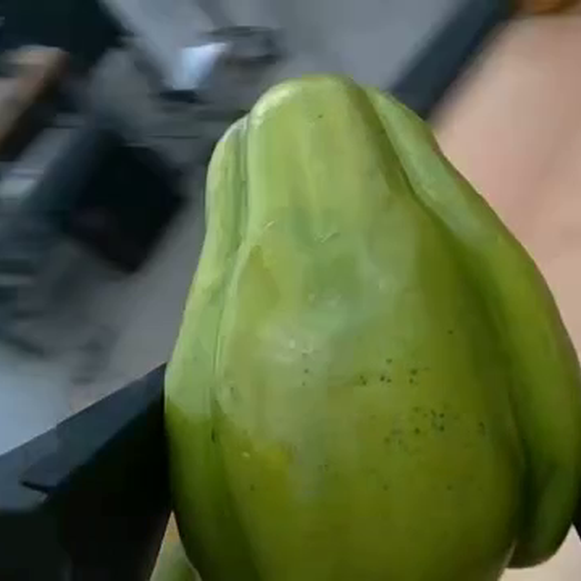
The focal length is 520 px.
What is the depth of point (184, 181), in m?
2.590
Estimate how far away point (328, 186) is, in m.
0.078
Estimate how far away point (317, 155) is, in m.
0.080
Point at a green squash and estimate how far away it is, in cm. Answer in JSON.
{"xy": [375, 349], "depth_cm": 6.8}
